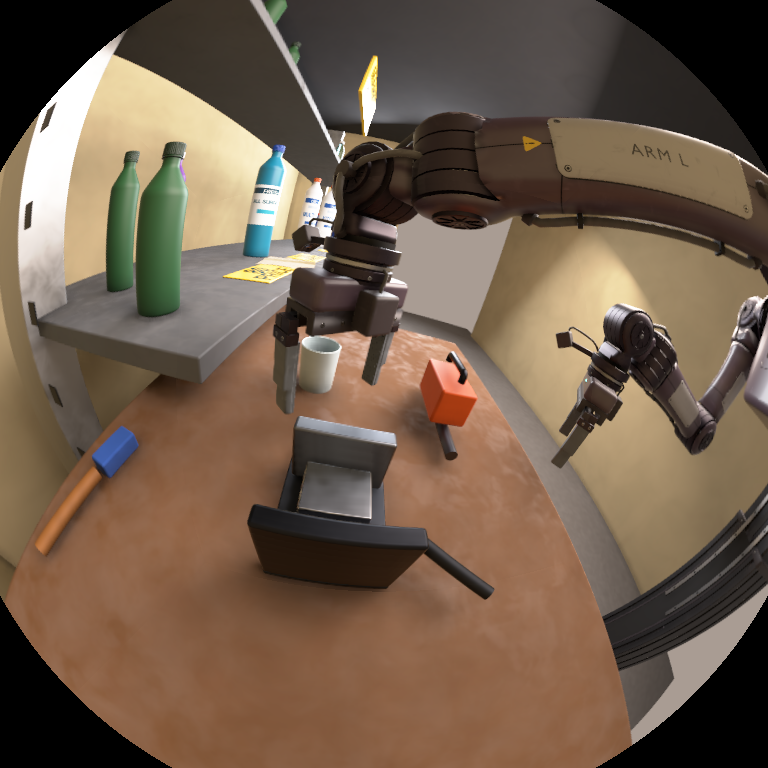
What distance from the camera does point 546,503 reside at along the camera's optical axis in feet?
0.94

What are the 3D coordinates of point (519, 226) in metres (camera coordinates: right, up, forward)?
(1.909, 2.219, 2.924)

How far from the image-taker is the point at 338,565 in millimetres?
135

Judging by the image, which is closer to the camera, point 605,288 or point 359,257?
point 359,257

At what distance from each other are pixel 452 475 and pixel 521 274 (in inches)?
133.93

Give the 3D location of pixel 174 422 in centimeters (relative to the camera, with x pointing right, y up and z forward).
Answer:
(-24.8, -4.6, 24.2)

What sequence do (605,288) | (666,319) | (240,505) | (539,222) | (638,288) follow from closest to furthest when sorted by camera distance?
(539,222) → (240,505) → (666,319) → (638,288) → (605,288)

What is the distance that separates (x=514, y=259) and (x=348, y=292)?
3738 millimetres

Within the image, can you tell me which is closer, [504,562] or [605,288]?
[504,562]

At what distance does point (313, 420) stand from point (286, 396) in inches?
1.43

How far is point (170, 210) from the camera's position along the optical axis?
0.698 ft

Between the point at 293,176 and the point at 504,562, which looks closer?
the point at 504,562

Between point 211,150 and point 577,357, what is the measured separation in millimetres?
3179

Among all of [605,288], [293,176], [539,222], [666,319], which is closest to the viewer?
[539,222]

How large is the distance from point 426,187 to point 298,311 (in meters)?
0.14

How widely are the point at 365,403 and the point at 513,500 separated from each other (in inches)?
9.70

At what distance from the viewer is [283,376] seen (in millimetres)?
216

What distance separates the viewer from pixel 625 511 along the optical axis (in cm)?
107.5

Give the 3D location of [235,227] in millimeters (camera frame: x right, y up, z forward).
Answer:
(-1257, 1325, 1718)

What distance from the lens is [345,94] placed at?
133.6 cm

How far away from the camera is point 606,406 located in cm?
26.3

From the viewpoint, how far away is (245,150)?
4.204ft

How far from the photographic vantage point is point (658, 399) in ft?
0.88
